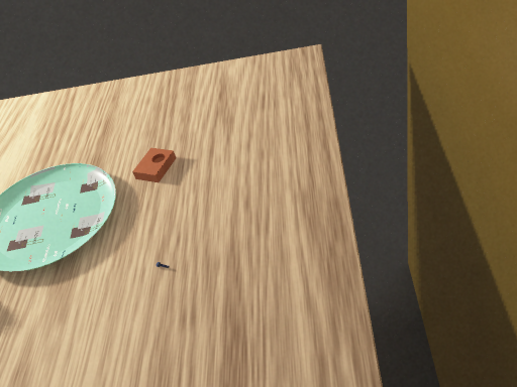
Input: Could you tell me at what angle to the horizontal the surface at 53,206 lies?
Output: 0 deg.
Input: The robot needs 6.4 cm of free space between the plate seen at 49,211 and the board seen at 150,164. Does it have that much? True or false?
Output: False.
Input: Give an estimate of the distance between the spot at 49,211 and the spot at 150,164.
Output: 19.0 cm.
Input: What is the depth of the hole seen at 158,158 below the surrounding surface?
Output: 0.8 cm.
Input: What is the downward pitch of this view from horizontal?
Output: 43 deg.
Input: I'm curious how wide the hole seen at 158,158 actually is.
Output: 2.4 cm.
